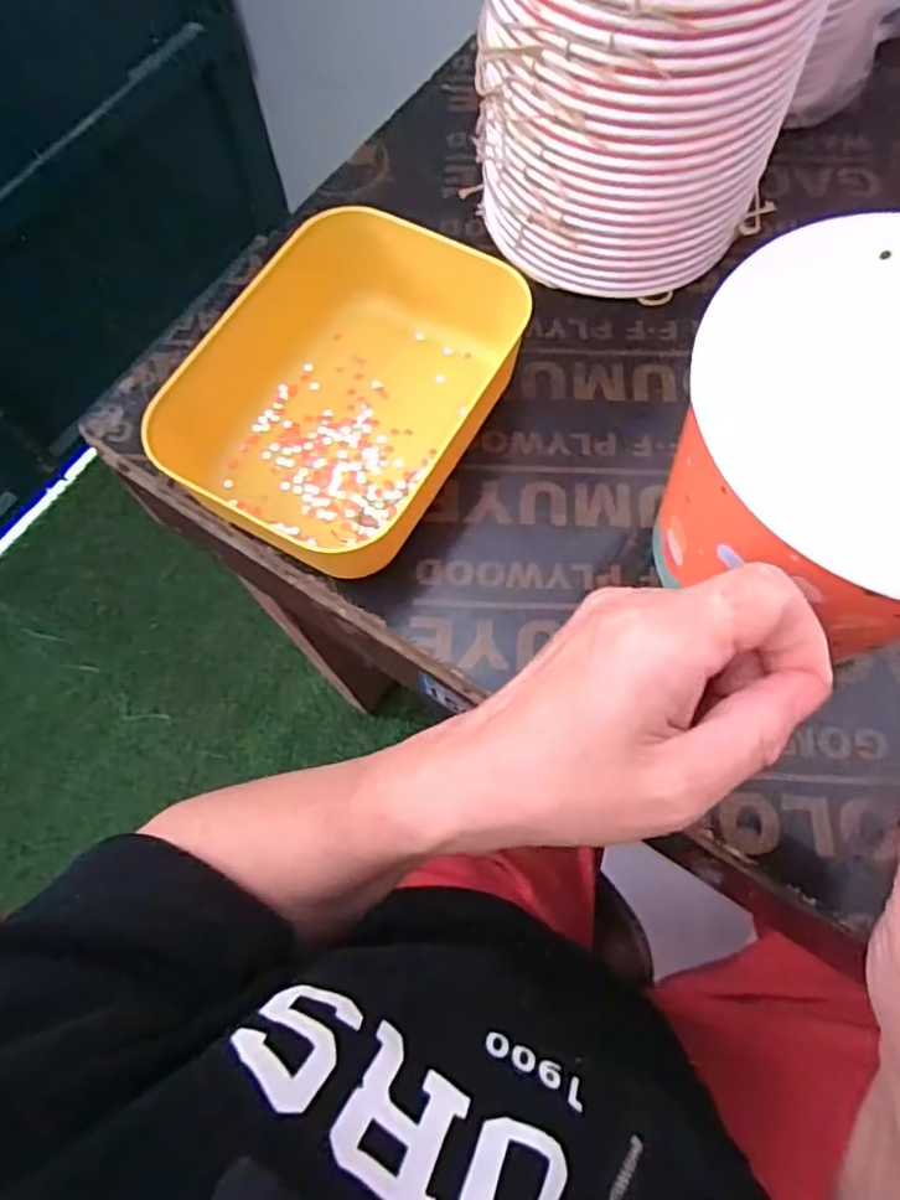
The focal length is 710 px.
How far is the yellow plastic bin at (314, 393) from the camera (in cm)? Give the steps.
Endpoints: (437, 233), (239, 529)
Real size ≈ 19.8 cm
Size in pixels = √((437 − 239)² + (529 − 233)²) = 356 px
Depth = focal length × real size / size in pixels = 710 × 19.8 / 356 = 39.5 cm
